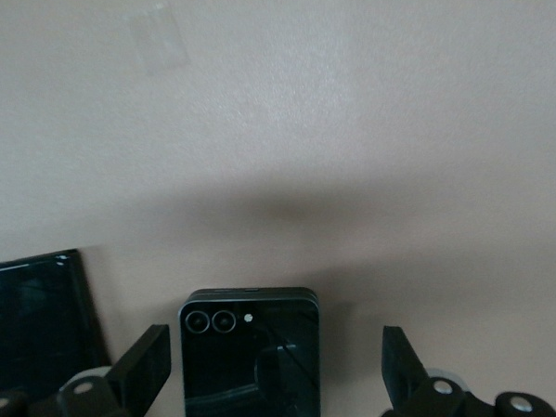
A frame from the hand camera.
Input: Estimate the straight-line distance from the gripper tips to the longer black slab phone at 43,319.
Output: 12.2 cm
Input: Which direction and how far sideways to align the fingertips with the small black flip phone at 249,351?
Output: left: 1.4 cm
Input: If the gripper moves 2 cm in the direction it points, is it still short of the small black flip phone at 249,351, or not?
Output: no
